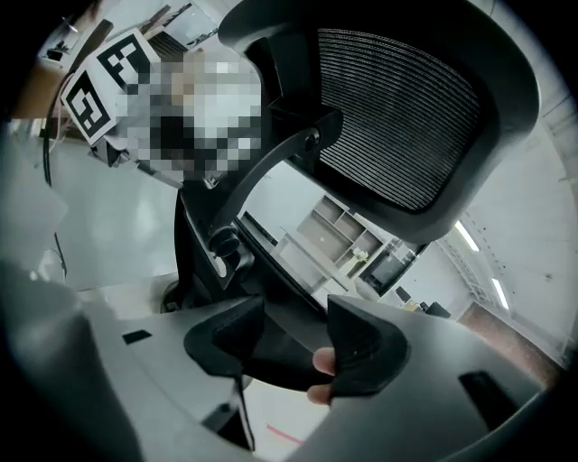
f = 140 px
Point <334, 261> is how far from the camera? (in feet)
5.2
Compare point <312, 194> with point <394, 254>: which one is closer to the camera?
point <312, 194>
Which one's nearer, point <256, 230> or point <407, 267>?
point <256, 230>
